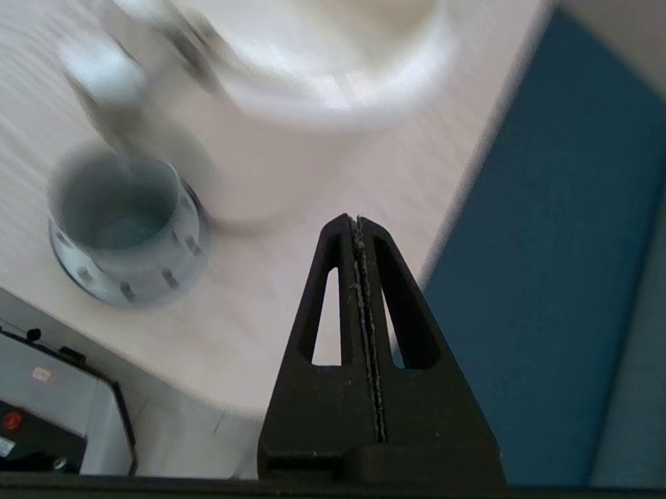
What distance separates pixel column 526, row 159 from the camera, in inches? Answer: 40.2 in
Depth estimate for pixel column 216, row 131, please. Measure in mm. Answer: 455 mm
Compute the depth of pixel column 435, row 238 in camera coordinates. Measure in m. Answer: 0.526 m
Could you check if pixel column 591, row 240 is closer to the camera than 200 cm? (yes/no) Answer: yes
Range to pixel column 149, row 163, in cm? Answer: 28.2 cm
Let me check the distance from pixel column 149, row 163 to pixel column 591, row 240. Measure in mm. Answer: 1038 mm
